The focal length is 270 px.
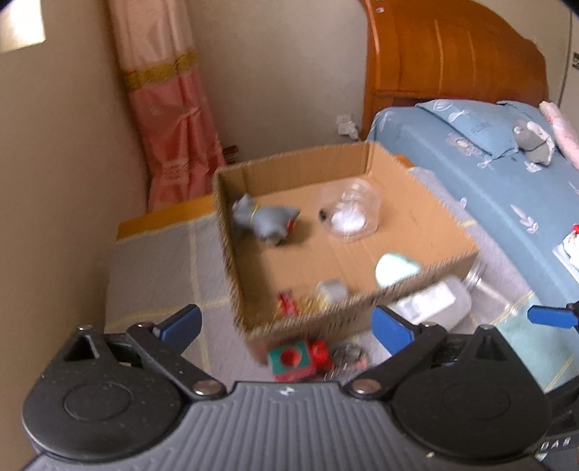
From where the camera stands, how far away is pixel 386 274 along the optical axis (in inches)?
10.63

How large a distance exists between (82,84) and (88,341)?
0.571 metres

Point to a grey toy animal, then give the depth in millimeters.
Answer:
[266,220], 302 millimeters

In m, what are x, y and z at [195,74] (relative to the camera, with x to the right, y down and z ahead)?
(-0.281, -0.489, 0.683)

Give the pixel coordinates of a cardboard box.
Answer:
(231, 231)

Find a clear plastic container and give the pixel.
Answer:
(351, 212)

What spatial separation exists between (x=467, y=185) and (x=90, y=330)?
843mm

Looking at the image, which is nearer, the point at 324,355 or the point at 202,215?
the point at 324,355

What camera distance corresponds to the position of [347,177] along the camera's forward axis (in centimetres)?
43.4

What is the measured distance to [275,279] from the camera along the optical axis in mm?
294

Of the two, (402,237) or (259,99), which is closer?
(402,237)

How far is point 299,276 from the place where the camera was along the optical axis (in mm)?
296

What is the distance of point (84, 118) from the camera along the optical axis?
0.384 metres

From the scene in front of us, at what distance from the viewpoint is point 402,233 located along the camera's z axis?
1.096ft

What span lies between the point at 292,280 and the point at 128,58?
71.4 cm

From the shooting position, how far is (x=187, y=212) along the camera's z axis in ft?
1.322

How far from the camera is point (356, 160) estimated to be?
41.6 centimetres

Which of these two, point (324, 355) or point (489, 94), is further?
point (489, 94)

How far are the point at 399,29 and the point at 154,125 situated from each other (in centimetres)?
100.7

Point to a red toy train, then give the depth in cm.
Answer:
[300,356], 20.4 cm

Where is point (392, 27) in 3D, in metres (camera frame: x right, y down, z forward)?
(0.414, -0.841, 0.795)
